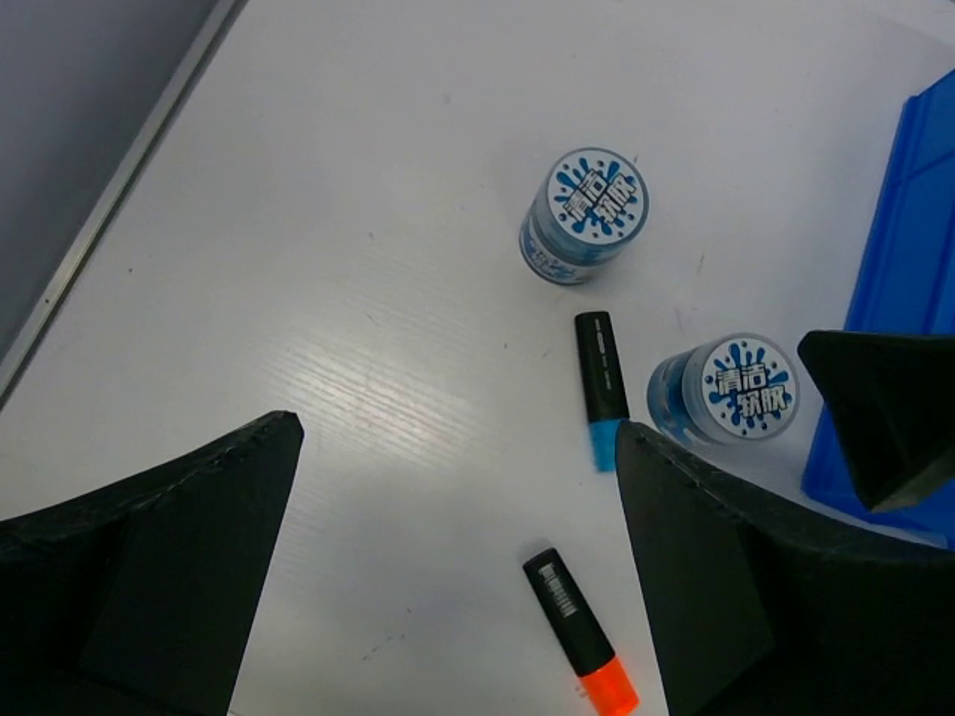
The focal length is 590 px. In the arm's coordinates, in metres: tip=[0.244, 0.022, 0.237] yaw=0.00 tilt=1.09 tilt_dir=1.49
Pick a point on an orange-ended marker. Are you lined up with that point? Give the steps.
Orange-ended marker: pixel (575, 625)
Going straight down, the gripper lands at: (414, 461)
Offset right in the image ≈ 0.098 m
Offset up in the image ≈ -0.097 m
Image right, in the arm's axes = (cos(yaw), sin(yaw)) = (cos(0.00), sin(0.00)) = (1.000, 0.000)
Image up, in the arm's axes = (-sin(yaw), cos(yaw)) = (0.000, 1.000)
Move = offset right · image right + offset up · image up = 0.098 · (1.000, 0.000) + (-0.097) · (0.000, 1.000) = (0.098, -0.097) m
New position = tip + move = (0.244, 0.022) + (0.098, -0.097) = (0.342, -0.075) m
Length of the move = √(0.098² + (-0.097)²) = 0.138 m
Lined up (within 0.02 m)? 0.138 ≥ 0.02, so no
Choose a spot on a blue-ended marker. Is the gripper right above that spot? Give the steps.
Blue-ended marker: pixel (605, 396)
Going straight down, the gripper lands at: (414, 461)
Offset right in the image ≈ 0.120 m
Offset up in the image ≈ 0.043 m
Image right, in the arm's axes = (cos(yaw), sin(yaw)) = (cos(0.00), sin(0.00)) = (1.000, 0.000)
Image up, in the arm's axes = (-sin(yaw), cos(yaw)) = (0.000, 1.000)
Move = offset right · image right + offset up · image up = 0.120 · (1.000, 0.000) + 0.043 · (0.000, 1.000) = (0.120, 0.043) m
New position = tip + move = (0.244, 0.022) + (0.120, 0.043) = (0.364, 0.065) m
Length of the move = √(0.120² + 0.043²) = 0.127 m
Lined up (within 0.02 m)? 0.127 ≥ 0.02, so no
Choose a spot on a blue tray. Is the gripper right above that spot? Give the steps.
Blue tray: pixel (906, 275)
Going straight down, the gripper lands at: (414, 461)
Offset right in the image ≈ 0.316 m
Offset up in the image ≈ 0.123 m
Image right, in the arm's axes = (cos(yaw), sin(yaw)) = (cos(0.00), sin(0.00)) = (1.000, 0.000)
Image up, in the arm's axes = (-sin(yaw), cos(yaw)) = (0.000, 1.000)
Move = offset right · image right + offset up · image up = 0.316 · (1.000, 0.000) + 0.123 · (0.000, 1.000) = (0.316, 0.123) m
New position = tip + move = (0.244, 0.022) + (0.316, 0.123) = (0.560, 0.145) m
Length of the move = √(0.316² + 0.123²) = 0.339 m
Lined up (within 0.02 m)? 0.339 ≥ 0.02, so no
